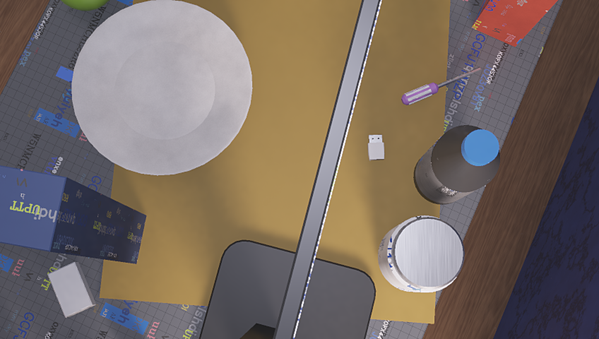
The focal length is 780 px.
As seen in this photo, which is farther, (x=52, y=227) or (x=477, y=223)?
(x=477, y=223)

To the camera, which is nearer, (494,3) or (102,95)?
(494,3)

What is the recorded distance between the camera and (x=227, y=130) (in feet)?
2.776

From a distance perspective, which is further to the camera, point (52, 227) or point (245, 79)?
point (245, 79)

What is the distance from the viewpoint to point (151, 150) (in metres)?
0.850

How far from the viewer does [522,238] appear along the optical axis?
5.825ft

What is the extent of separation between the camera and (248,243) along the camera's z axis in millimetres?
836

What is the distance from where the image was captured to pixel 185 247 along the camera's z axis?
2.772 feet

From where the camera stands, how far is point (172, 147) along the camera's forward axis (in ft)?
2.797

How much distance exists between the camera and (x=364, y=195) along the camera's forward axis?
854 millimetres

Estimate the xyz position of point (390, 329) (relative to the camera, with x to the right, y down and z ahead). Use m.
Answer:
(0.098, 0.171, 0.836)

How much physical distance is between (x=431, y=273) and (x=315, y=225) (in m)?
0.428

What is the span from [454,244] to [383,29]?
27.8 cm

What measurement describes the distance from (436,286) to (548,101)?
121.7 centimetres

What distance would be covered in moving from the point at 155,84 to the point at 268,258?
0.756 ft

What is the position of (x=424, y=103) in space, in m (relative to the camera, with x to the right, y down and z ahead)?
(0.140, -0.074, 0.870)

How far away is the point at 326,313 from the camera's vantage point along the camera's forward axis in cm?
82.5
